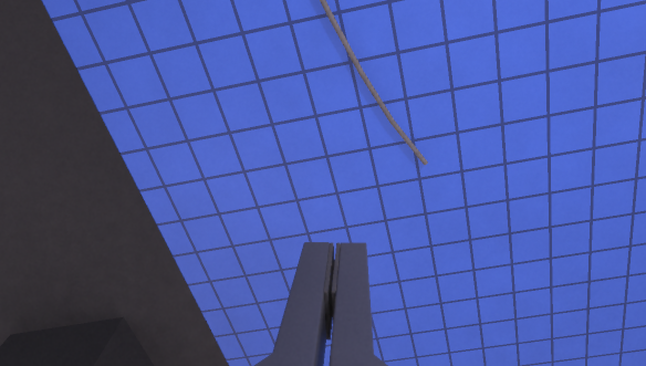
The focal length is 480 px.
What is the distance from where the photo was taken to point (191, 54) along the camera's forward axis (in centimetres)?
40.5

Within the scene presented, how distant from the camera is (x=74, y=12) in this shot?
399 millimetres

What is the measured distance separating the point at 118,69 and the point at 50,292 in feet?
5.473

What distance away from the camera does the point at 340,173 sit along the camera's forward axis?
445 mm

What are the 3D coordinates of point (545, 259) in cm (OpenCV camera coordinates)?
(22.9, 7.8, 47.1)

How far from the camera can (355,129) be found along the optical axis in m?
0.423

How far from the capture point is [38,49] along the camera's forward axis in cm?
136.9

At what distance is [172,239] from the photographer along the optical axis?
0.499m

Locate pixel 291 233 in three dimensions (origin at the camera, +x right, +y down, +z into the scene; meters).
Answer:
(-0.030, 0.051, 0.483)

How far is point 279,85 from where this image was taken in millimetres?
411

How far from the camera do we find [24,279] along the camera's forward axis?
178.0cm

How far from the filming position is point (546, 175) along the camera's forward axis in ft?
1.399

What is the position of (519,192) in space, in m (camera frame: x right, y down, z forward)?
(0.186, 0.009, 0.438)
